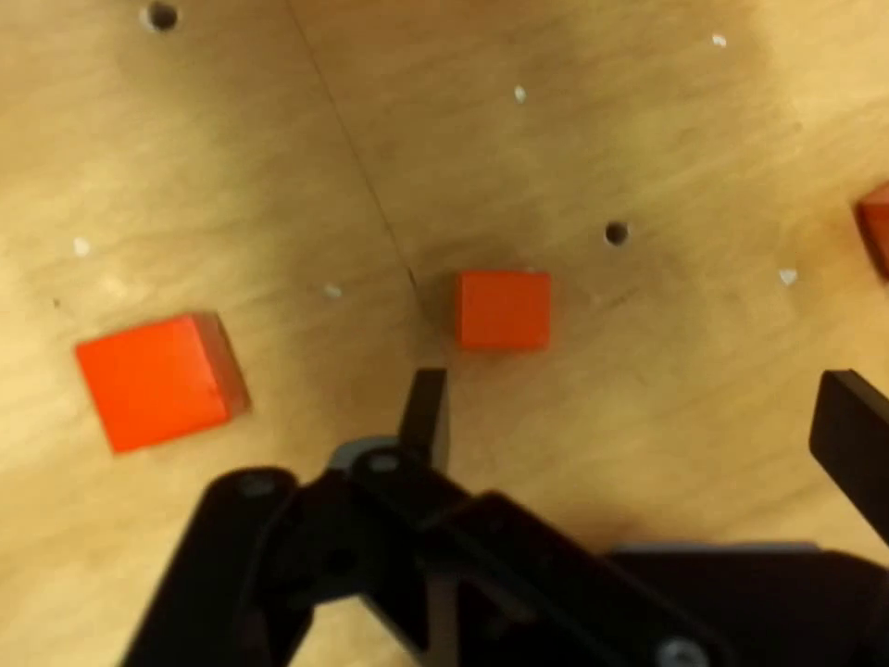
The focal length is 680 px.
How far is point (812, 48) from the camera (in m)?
0.272
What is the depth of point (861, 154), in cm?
28.0
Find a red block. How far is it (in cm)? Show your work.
Pixel: (166, 385)
Opposite edges: (146, 324), (180, 435)
Size in pixels = √((180 − 146)² + (435 − 324)²) = 116 px
True size ≈ 3.6 cm
Distance from the camera = focal length × true size / size in pixels = 680 × 3.6 / 116 = 21.1 cm
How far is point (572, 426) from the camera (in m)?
0.267
